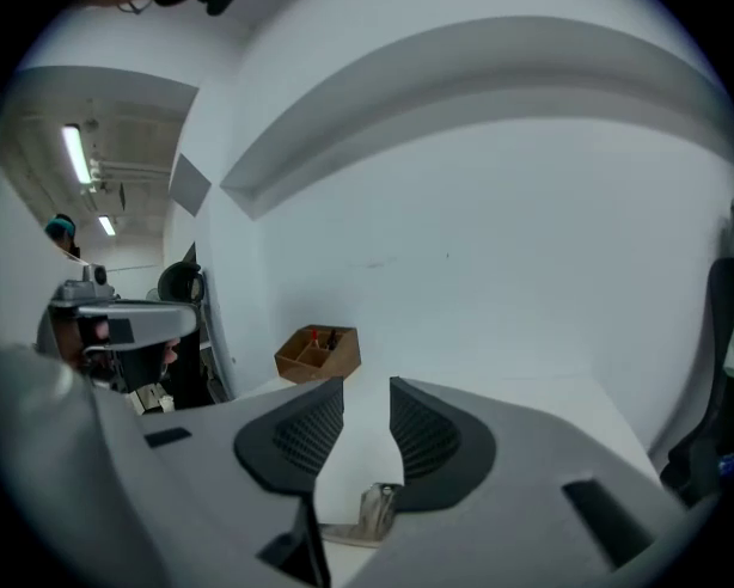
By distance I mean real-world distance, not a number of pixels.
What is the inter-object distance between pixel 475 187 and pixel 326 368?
51.5 cm

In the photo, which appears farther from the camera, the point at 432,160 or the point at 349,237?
the point at 349,237

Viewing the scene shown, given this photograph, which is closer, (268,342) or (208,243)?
(208,243)

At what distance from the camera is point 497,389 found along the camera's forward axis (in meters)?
0.309

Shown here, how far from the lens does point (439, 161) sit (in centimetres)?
33.2

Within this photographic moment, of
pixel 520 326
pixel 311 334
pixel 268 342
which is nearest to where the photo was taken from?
pixel 520 326

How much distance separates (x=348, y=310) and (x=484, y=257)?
0.368m

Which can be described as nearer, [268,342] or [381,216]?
[381,216]

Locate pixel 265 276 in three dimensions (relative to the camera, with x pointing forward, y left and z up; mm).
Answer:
(705, 429, 73)

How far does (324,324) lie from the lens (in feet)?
1.870

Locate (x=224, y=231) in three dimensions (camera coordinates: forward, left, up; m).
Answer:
(0.599, 0.583, 0.256)

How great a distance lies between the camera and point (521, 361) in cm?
30.8

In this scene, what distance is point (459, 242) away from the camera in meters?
0.346

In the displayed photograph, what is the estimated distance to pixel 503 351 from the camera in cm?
32.7

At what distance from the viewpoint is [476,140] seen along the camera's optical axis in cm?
28.2

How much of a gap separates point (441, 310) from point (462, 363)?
0.137 m

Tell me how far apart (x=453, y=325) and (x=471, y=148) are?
393 mm

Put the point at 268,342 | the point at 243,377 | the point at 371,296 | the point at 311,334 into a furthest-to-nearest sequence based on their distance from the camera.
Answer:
the point at 268,342 → the point at 243,377 → the point at 311,334 → the point at 371,296

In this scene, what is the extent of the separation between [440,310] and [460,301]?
0.048m

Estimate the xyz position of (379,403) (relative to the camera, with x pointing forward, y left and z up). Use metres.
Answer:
(0.354, -0.027, -0.235)

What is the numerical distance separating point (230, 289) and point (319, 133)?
0.659 metres

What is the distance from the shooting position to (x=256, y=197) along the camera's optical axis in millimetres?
678

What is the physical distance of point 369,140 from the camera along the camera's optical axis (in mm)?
398
